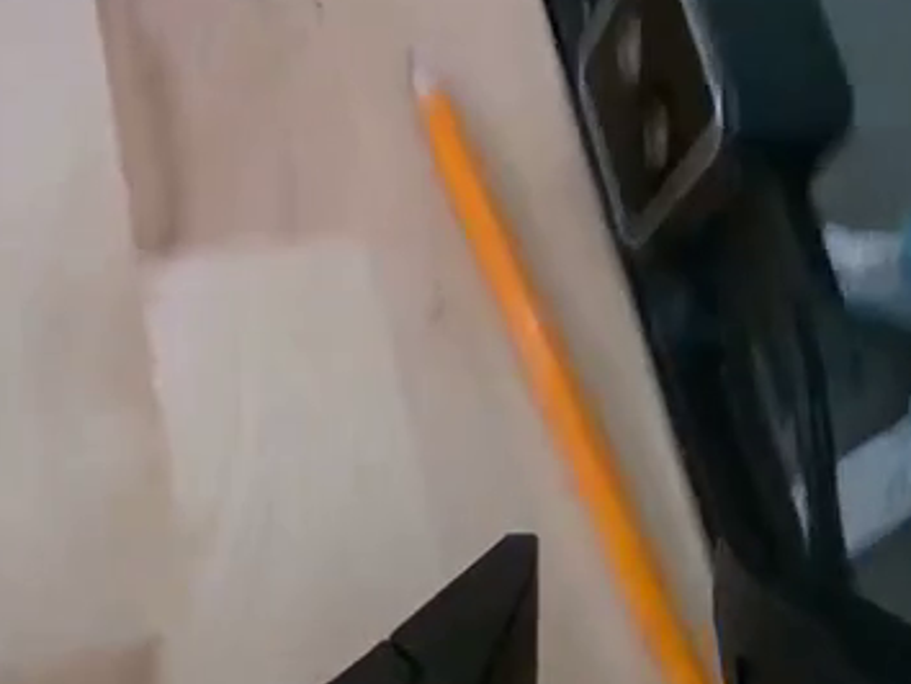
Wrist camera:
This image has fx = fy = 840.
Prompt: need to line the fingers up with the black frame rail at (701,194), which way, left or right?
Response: Right, no doubt.

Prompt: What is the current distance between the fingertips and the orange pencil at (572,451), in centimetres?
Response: About 5.8 centimetres.

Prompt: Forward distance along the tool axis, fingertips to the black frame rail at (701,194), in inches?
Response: Around 2.1 inches forward.

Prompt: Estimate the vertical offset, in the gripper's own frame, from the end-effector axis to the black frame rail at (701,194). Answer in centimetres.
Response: Go 4.5 centimetres up.

